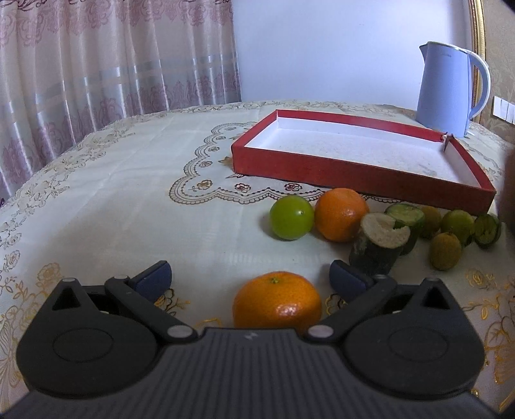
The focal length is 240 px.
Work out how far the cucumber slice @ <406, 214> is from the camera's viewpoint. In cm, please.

approx. 15.0cm

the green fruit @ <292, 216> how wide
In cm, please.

approx. 3.3cm

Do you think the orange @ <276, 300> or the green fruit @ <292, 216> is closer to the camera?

the orange

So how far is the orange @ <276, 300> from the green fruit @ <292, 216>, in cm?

approx. 7.9cm

